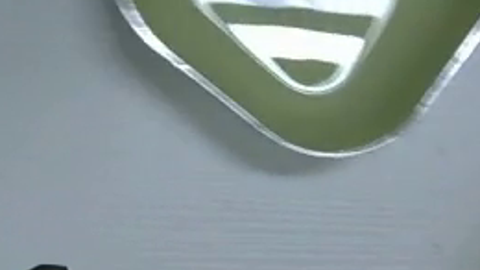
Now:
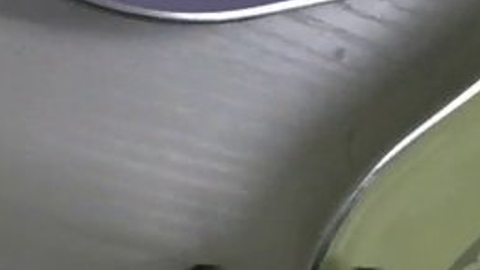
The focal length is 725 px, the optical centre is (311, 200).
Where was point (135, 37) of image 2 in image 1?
out of view
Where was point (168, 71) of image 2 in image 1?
out of view
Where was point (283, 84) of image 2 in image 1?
out of view
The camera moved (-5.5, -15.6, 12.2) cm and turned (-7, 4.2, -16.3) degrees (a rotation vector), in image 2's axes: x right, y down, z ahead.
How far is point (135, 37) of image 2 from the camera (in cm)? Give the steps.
Match in image 1: out of view, so can't triangulate
Estimated depth ≈ 13.5 cm
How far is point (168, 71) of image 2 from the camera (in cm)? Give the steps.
Match in image 1: out of view, so can't triangulate
Estimated depth ≈ 13.8 cm
